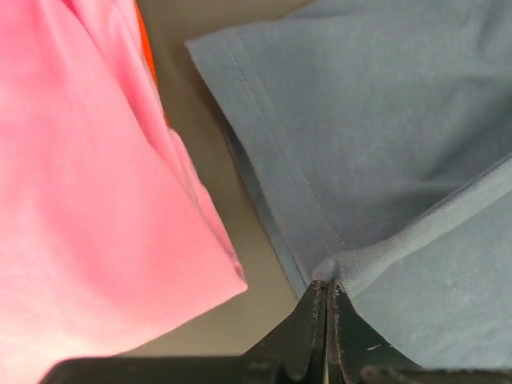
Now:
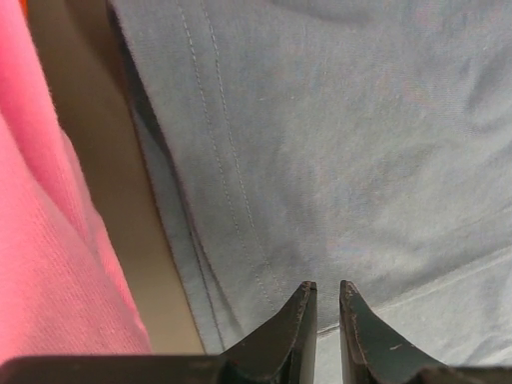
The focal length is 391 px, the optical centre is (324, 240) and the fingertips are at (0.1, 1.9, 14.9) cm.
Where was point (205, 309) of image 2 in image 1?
[289, 260]
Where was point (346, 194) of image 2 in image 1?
[389, 154]
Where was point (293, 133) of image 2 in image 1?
[325, 109]
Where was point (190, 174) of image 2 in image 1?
[257, 159]
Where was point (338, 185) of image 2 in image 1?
[378, 147]
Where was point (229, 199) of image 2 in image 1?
[289, 174]
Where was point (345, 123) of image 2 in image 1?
[363, 89]
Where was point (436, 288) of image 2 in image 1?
[504, 231]
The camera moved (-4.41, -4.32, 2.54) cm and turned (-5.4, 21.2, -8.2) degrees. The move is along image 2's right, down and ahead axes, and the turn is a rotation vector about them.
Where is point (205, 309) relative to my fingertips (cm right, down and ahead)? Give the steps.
Match in image 1: (289, 260)
Lens distortion: small
With the camera's turn undone = (289, 260) rotated by (5.4, -21.2, 8.2) degrees = (131, 206)
Shift in y = 206 − 309 = -103 px
Pixels from centre = 206 − 240 = -34 px
Depth = (focal length × move down − pixels from centre × move ahead) ÷ shift = (391 × (-4.32) − (-34) × 2.54) ÷ (-103) = (-1689.12 − (-86.36)) ÷ (-103) = -1602.76 ÷ (-103) = 15.6 cm
Right of the camera = (x − centre x) × depth ÷ focal length = (205 − 324) × 15.6 ÷ 391 = -4.7 cm
Down from the camera = (y − centre y) × depth ÷ focal length = (309 − 240) × 15.6 ÷ 391 = 2.8 cm
Offset = (right, down, depth) − fingertips = (-4.7, 2.8, 15.6) − (0.1, 1.9, 14.9) = (-4.8, 0.9, 0.7) cm
Between the fingers? maybe
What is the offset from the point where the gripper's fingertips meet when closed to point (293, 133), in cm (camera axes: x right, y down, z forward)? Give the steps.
Match in image 1: (325, 109)
Lens distortion: small
With the camera's turn undone = (325, 109) rotated by (5.4, -21.2, 8.2) degrees = (195, 47)
Shift in x = 195 − 293 = -98 px
Pixels from centre = 195 − 324 = -129 px
Depth = (focal length × move right − pixels from centre × move ahead) ÷ shift = (391 × (-4.41) − (-129) × 2.54) ÷ (-98) = (-1724.31 − (-327.66)) ÷ (-98) = -1396.65 ÷ (-98) = 14.3 cm
Right of the camera = (x − centre x) × depth ÷ focal length = (293 − 324) × 14.3 ÷ 391 = -1.1 cm
Down from the camera = (y − centre y) × depth ÷ focal length = (133 − 240) × 14.3 ÷ 391 = -3.9 cm
Offset = (right, down, depth) − fingertips = (-1.1, -3.9, 14.3) − (0.1, 1.9, 14.9) = (-1.2, -5.8, -0.6) cm
Between the fingers? no
